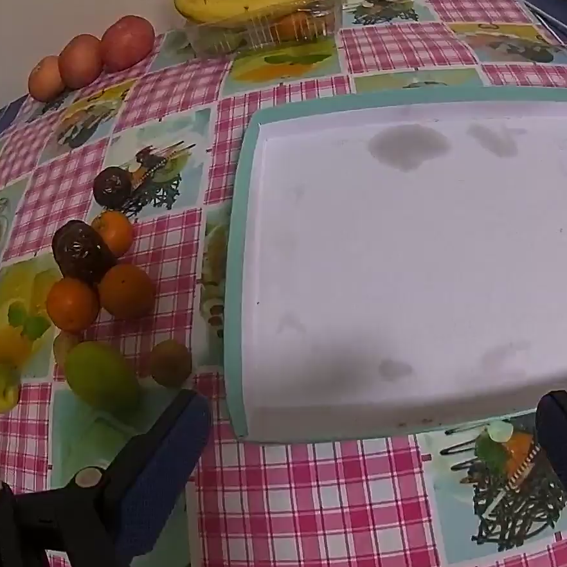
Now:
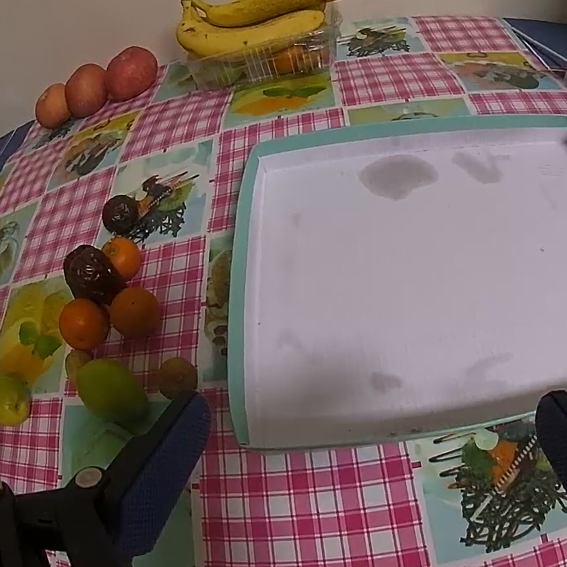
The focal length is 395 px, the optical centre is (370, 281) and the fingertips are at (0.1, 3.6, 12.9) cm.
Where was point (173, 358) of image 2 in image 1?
[166, 340]
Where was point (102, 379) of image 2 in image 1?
[92, 364]
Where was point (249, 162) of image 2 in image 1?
[248, 131]
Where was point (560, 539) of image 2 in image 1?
out of view
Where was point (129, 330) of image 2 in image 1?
[120, 310]
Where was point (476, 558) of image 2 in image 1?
[487, 558]
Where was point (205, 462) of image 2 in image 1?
[201, 453]
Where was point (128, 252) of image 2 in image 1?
[119, 227]
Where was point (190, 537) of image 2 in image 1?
[186, 533]
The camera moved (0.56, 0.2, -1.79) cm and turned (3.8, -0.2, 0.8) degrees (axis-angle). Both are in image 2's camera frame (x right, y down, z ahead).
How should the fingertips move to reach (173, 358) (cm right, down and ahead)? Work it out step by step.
In image 1: (166, 340)
Lens distortion: too large to triangulate
Estimated depth ≈ 21.8 cm
Right of the camera ≈ -12.1 cm
Down from the camera ≈ 4.7 cm
From the fingertips = (right, down, depth) - fingertips = (-12.1, 4.7, 21.8) - (0.1, 3.6, 12.9) = (-12.2, 1.1, 8.9) cm
If I closed now, would that point be between the fingertips? no
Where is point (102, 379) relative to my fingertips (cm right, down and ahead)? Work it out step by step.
In image 1: (92, 364)
Lens distortion: too large to triangulate
Estimated depth ≈ 19.6 cm
Right of the camera ≈ -16.4 cm
Down from the camera ≈ 6.0 cm
From the fingertips = (right, down, depth) - fingertips = (-16.4, 6.0, 19.6) - (0.1, 3.6, 12.9) = (-16.5, 2.4, 6.7) cm
If I closed now, would that point be between the fingertips? no
